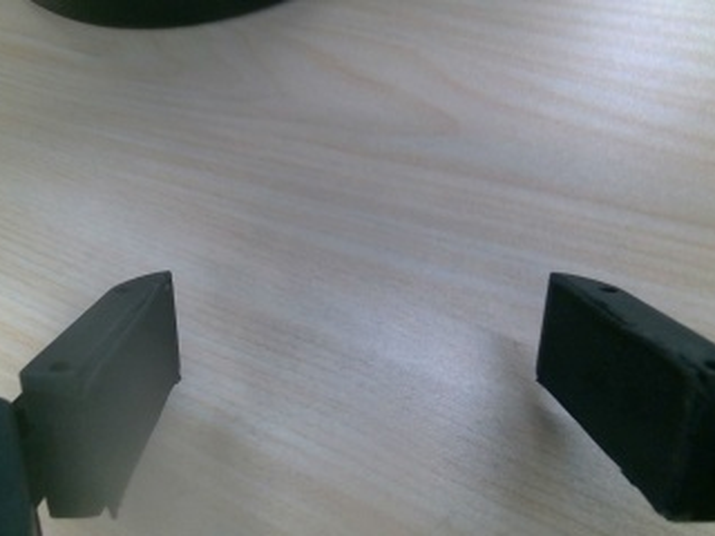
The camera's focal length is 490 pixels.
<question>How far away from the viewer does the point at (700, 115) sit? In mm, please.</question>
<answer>151 millimeters.</answer>
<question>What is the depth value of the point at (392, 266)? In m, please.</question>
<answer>0.130 meters.</answer>
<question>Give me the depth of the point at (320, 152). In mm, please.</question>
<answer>147 millimeters.</answer>
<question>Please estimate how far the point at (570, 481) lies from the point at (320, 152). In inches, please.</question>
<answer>4.2 inches.</answer>
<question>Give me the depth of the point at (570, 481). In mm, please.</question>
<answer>108 millimeters.</answer>
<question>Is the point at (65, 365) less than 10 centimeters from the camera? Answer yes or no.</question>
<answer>Yes.</answer>
